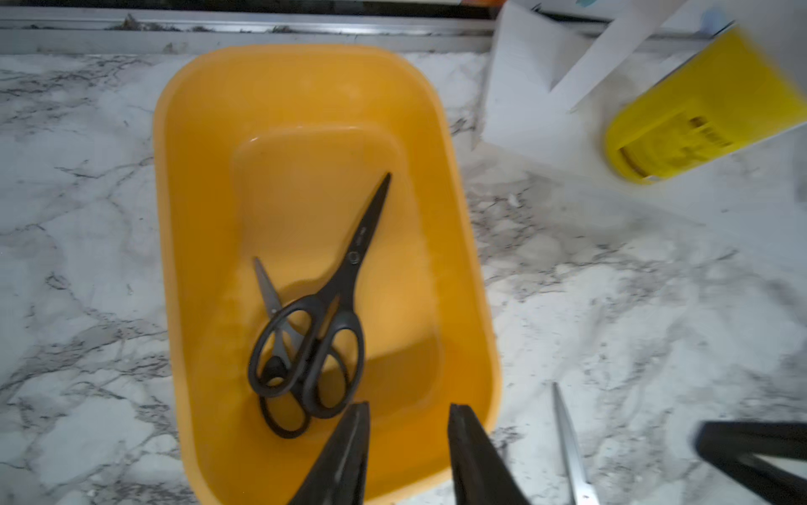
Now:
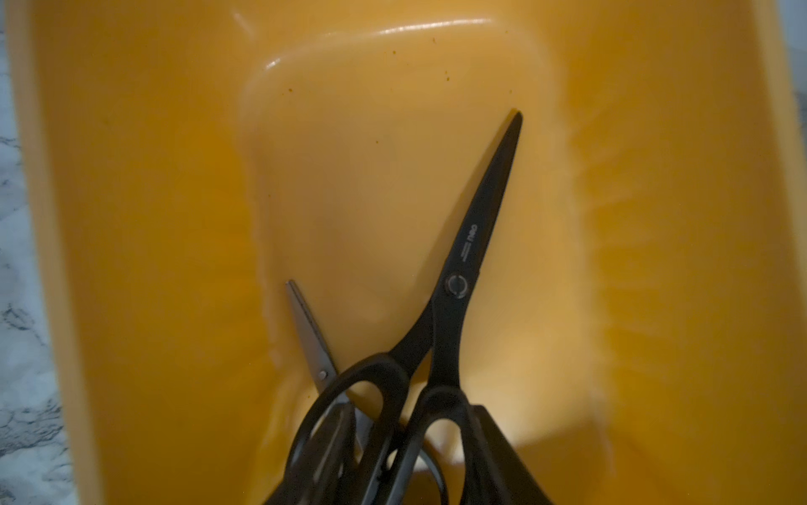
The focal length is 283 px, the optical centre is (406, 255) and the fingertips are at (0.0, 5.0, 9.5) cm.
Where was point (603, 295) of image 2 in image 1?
[433, 265]
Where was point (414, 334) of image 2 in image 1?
[329, 284]
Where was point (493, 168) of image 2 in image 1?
[376, 199]
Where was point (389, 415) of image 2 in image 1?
[313, 329]
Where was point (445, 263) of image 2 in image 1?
[348, 247]
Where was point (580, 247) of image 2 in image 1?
[421, 240]
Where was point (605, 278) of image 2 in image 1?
[434, 255]
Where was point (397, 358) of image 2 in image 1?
[320, 297]
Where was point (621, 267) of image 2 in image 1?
[441, 249]
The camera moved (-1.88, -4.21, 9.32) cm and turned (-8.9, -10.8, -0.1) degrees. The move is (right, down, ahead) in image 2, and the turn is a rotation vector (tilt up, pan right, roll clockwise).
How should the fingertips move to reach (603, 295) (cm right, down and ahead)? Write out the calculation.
Match in image 1: (433, 265)
Lens distortion: small
Corrected for the turn = (433, 265) rotated by (8.9, 10.8, 0.1) degrees = (489, 220)
Disparity in x = 489 - 603 = -114 px
Pixels from centre = 489 - 406 = 83 px
Depth = (focal length × move right - pixels from centre × move ahead) / disparity = (283 × (-1.88) - 83 × 9.32) / (-114) = (-532.04 - 773.56) / (-114) = -1305.6 / (-114) = 11.5 cm
Right of the camera = (x - centre x) × depth / focal length = (603 - 406) × 11.5 / 283 = 8.0 cm
Down from the camera = (y - centre y) × depth / focal length = (295 - 255) × 11.5 / 283 = 1.6 cm
From the fingertips = (right, down, depth) - fingertips = (8.0, 1.6, 11.5) - (0.0, 5.0, 9.5) = (8.0, -3.4, 2.0) cm
Would closing now pinch that exact spot? no
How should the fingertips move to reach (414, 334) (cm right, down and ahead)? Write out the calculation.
Match in image 1: (329, 284)
Lens distortion: small
Corrected for the turn = (329, 284) rotated by (8.9, 10.8, 0.1) degrees = (384, 239)
Disparity in y = 239 - 334 = -95 px
Pixels from centre = 239 - 255 = -16 px
Depth = (focal length × move down - pixels from centre × move ahead) / disparity = (283 × (-4.21) - (-16) × 9.32) / (-95) = (-1191.43 - (-149.12)) / (-95) = -1042.31 / (-95) = 11.0 cm
Right of the camera = (x - centre x) × depth / focal length = (414 - 406) × 11.0 / 283 = 0.3 cm
Down from the camera = (y - centre y) × depth / focal length = (334 - 255) × 11.0 / 283 = 3.1 cm
From the fingertips = (right, down, depth) - fingertips = (0.3, 3.1, 11.0) - (0.0, 5.0, 9.5) = (0.3, -1.9, 1.5) cm
Would closing now pinch that exact spot? no
